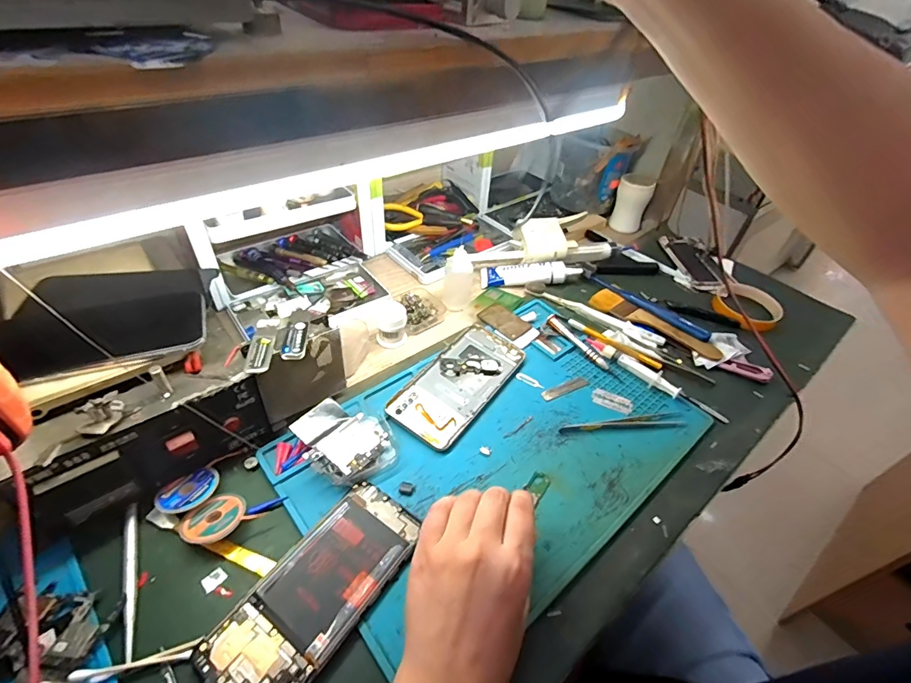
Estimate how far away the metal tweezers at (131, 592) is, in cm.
31.5
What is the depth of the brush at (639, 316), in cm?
55.7
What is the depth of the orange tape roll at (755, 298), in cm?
60.2
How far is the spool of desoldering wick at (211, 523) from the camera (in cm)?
34.3
